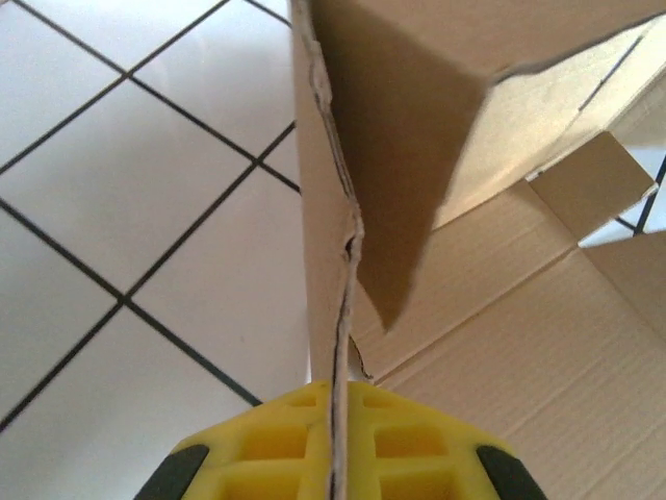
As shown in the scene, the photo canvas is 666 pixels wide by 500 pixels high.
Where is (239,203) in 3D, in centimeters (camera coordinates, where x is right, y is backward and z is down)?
(-4.9, -22.0, -2.6)

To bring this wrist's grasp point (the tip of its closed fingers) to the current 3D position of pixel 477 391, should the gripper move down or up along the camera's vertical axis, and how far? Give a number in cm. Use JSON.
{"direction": "down", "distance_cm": 3.0}

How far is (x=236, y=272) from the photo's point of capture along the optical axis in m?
0.205

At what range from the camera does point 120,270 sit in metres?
0.200

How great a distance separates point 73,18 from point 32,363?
0.707 feet

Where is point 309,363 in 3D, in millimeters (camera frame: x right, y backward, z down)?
(-10, -191, 51)

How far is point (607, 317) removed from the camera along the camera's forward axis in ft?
0.694

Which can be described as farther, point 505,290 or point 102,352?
point 505,290

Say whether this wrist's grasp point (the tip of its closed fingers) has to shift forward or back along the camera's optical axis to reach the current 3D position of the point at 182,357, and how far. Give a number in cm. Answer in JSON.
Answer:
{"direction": "forward", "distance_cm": 9.3}

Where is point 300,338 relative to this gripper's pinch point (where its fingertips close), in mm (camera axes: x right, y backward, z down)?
(-16, -101, 6)

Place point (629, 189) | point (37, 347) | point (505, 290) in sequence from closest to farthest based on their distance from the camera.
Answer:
1. point (37, 347)
2. point (505, 290)
3. point (629, 189)

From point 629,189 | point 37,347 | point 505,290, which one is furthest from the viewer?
point 629,189

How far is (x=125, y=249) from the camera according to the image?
204mm

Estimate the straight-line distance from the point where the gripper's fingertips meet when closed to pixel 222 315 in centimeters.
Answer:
11.6

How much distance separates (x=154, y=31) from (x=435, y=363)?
0.262 metres

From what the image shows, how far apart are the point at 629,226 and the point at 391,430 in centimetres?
23.9

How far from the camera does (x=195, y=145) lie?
23.1 cm

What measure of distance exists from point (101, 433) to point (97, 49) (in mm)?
222

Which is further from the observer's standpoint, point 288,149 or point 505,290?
point 288,149

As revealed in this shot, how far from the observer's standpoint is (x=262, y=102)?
248mm

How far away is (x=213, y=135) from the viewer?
0.772 feet

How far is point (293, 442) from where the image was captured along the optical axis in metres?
0.071

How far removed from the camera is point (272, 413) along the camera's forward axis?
0.075 metres

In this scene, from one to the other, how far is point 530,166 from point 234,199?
163 millimetres

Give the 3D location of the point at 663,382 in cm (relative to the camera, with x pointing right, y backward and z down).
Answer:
(16.3, -19.9, 6.4)
